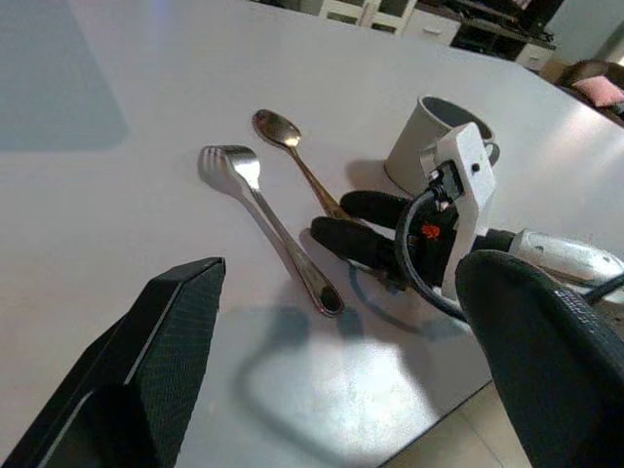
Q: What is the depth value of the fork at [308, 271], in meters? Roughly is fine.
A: 0.28 m, roughly.
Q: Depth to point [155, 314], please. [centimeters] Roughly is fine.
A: It's roughly 7 cm from the lens.
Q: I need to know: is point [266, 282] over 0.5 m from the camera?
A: No
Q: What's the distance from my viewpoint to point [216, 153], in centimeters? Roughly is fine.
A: Looks like 34 cm.
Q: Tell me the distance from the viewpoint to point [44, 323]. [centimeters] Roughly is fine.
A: I'd say 19 cm.
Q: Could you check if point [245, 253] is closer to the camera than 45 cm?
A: Yes
